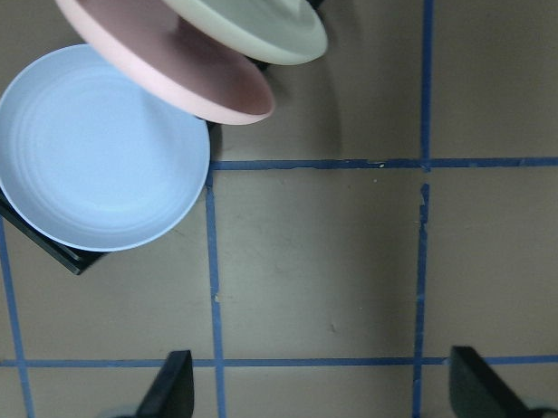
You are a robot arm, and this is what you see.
### how far away is the spot at (452, 78) from the camera in this shot
Tell me briefly.
The spot at (452, 78) sits 44.3 cm from the camera.

### please estimate depth for the spot at (444, 38)
Tell me briefly.
The camera sees the spot at (444, 38) at a depth of 43.6 cm.

### What's the camera's distance to the spot at (389, 74)? Tell me briefly.
From the viewpoint of this photo, the spot at (389, 74) is 44.4 cm away.

### Is the spot at (188, 345) at a shallower depth than the spot at (245, 43)?
no

